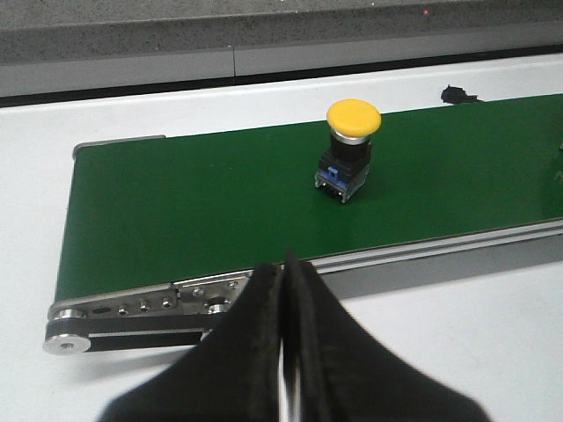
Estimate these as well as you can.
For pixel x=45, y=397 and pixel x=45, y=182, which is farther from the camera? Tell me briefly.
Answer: My answer is pixel x=45, y=182.
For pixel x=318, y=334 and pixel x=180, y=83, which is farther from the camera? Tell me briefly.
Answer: My answer is pixel x=180, y=83.
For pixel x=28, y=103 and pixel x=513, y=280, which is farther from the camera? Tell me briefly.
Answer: My answer is pixel x=28, y=103.
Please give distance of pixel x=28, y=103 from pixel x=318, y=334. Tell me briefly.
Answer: Around 22.1 in.
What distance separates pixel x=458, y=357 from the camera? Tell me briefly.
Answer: That's 13.1 in.
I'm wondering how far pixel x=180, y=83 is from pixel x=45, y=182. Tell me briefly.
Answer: Close to 8.0 in.
